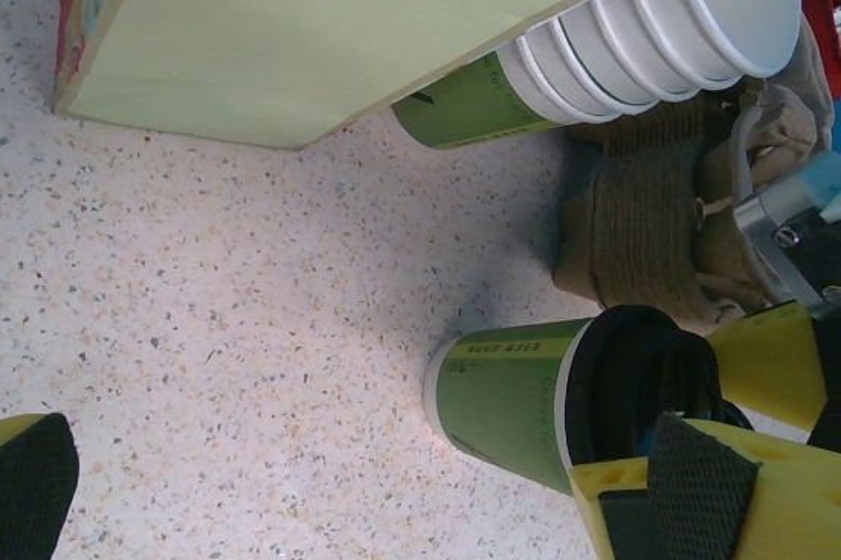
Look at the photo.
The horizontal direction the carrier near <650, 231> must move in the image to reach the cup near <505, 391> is left.
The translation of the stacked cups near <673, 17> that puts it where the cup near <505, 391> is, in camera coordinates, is 3.4cm to the left, 13.8cm down and 7.5cm forward.
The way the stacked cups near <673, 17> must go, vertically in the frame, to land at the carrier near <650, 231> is down.
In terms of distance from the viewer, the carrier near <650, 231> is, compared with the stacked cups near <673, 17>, farther.
